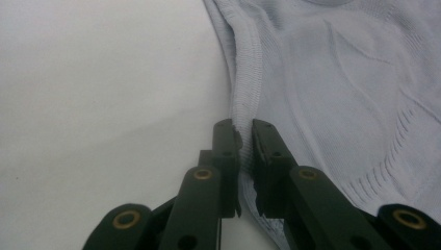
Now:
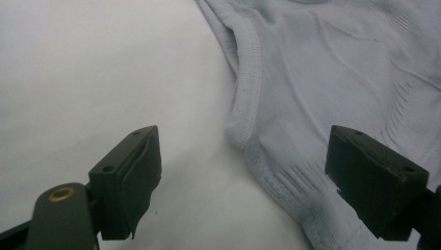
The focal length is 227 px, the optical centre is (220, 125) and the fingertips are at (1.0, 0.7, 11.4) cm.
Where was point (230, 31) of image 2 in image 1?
[231, 30]
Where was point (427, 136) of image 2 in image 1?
[423, 171]
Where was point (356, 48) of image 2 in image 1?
[366, 68]
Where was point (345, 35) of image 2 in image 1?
[356, 52]
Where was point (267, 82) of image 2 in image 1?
[266, 98]
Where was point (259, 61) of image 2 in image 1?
[260, 73]
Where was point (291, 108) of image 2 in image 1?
[289, 130]
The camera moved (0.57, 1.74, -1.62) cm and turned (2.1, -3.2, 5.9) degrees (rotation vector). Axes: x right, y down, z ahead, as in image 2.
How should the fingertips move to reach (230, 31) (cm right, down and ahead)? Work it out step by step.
In image 1: (231, 30)
Lens distortion: small
Corrected for the turn = (231, 30) rotated by (-2.1, 3.2, -5.9) degrees = (234, 38)
Parallax in y = 38 - 31 = 7 px, too small to triangulate
Estimated depth ≈ 17.9 cm
Right of the camera = (x - centre x) · depth / focal length = (230 - 220) · 17.9 / 227 = 0.8 cm
Down from the camera = (y - centre y) · depth / focal length = (31 - 125) · 17.9 / 227 = -7.4 cm
From the fingertips = (right, down, depth) - fingertips = (0.8, -7.4, 17.9) - (1.0, 0.7, 11.4) = (-0.2, -8.1, 6.5) cm
If I closed now, would that point be between the fingertips? no
